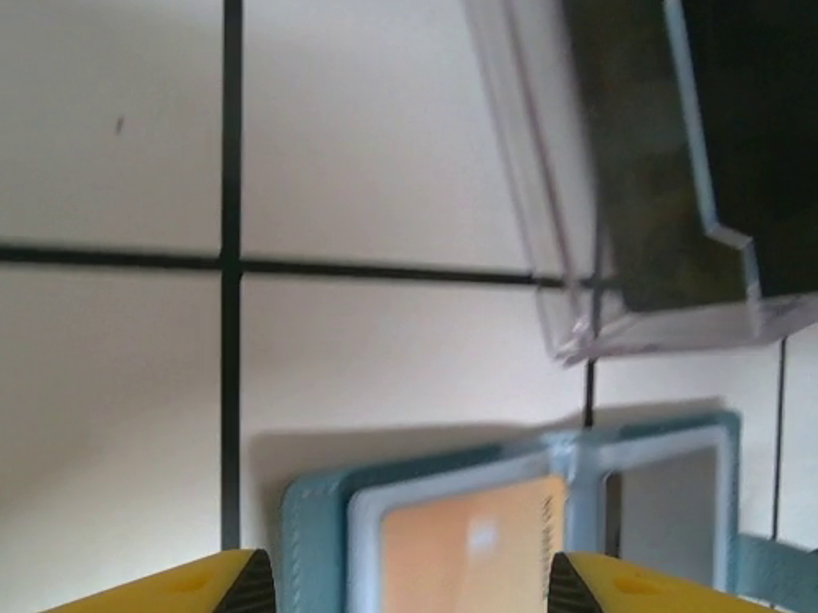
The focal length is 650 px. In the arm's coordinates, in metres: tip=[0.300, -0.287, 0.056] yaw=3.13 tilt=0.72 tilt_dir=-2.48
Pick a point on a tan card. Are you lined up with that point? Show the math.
Tan card: pixel (464, 558)
Where the gripper would land if lowered vertically: (307, 521)
Offset right in the picture ≈ 0.036 m
Offset up in the picture ≈ -0.014 m
Picture right, in the arm's axes = (cos(yaw), sin(yaw)) = (cos(3.13), sin(3.13)) = (-1.000, 0.012)
Picture up, in the arm's axes = (-sin(yaw), cos(yaw)) = (-0.012, -1.000)
Move = offset right × picture right + offset up × picture up = 0.036 × (-1.000, 0.012) + (-0.014) × (-0.012, -1.000) = (-0.036, 0.014) m
New position = tip + move = (0.300, -0.287) + (-0.036, 0.014) = (0.264, -0.273) m
Distance to move = √((-0.036)² + 0.014²) = 0.039 m
Lined up (within 0.02 m)? 0.039 ≥ 0.02, so no
